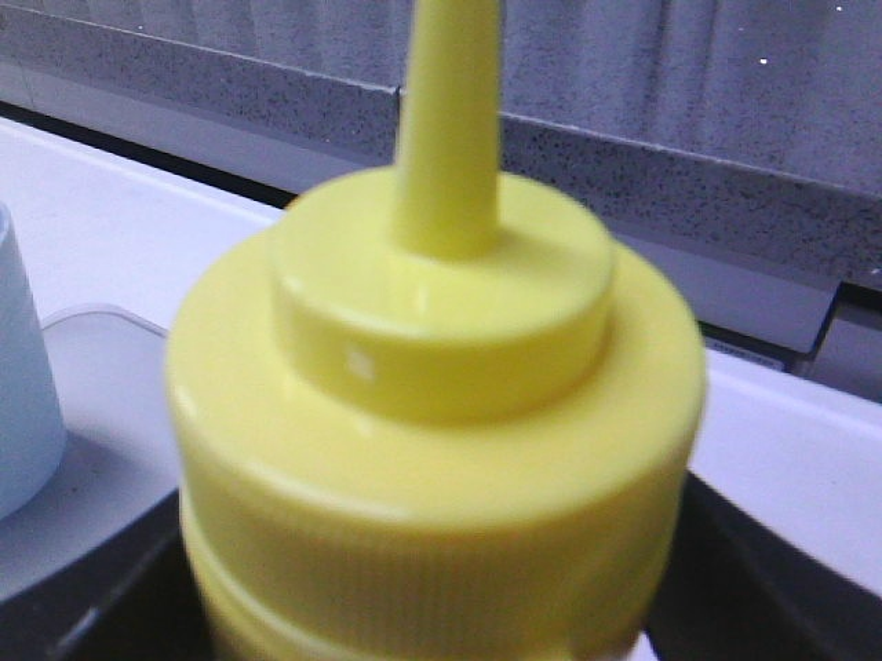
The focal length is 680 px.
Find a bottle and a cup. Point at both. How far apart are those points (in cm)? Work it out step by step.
Bottle: pixel (436, 386), depth ≈ 6.1 cm
Cup: pixel (32, 427), depth ≈ 20.2 cm
Gap in the image plane ≈ 12.2 cm
Depth gap = 20.2 - 6.1 = 14.1 cm
Straight-line distance = sqrt(gap in the image plane^2 + depth gap^2) = sqrt(12.2^2 + 14.1^2) = 18.6 cm
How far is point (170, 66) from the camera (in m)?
0.429
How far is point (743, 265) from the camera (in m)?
0.318
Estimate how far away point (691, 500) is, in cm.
9.3
